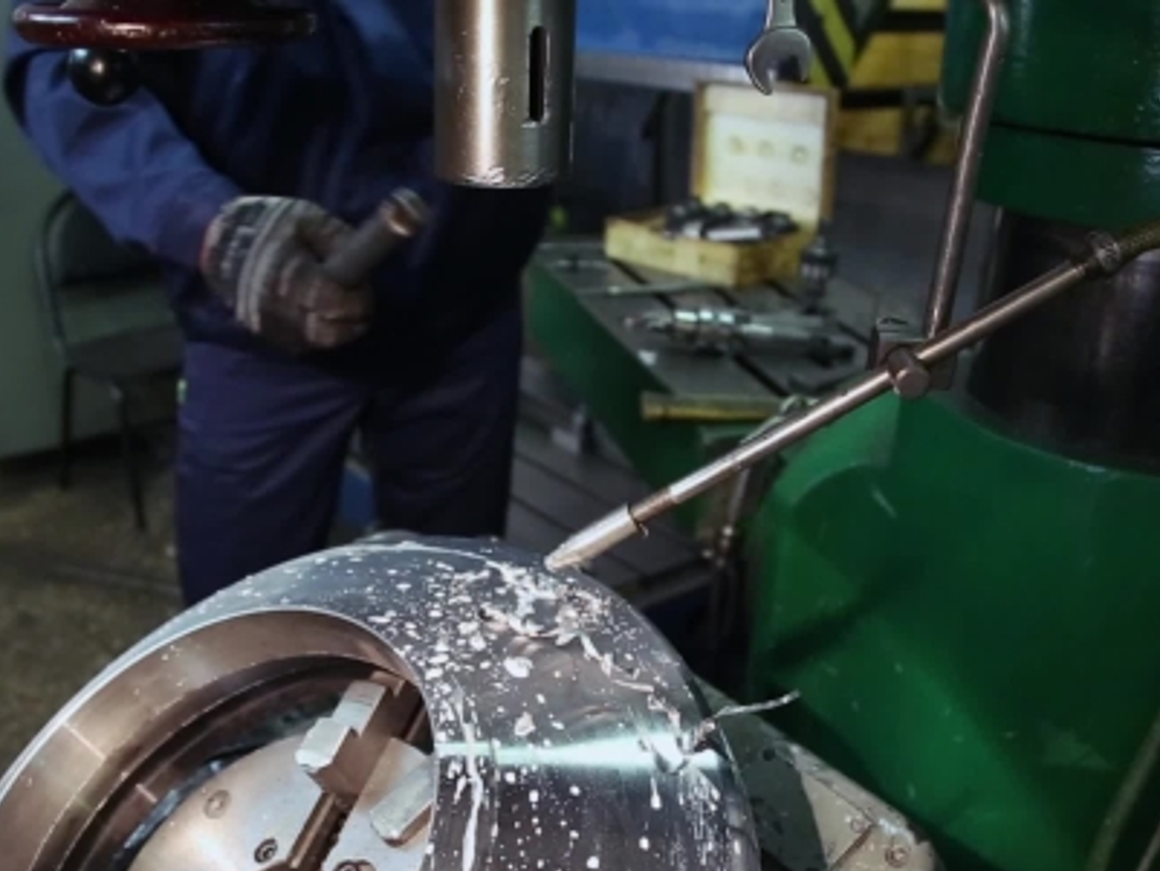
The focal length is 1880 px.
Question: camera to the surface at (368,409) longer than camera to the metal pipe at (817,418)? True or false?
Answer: true

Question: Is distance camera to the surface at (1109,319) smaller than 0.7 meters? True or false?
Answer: false

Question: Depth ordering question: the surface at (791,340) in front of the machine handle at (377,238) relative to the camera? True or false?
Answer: false

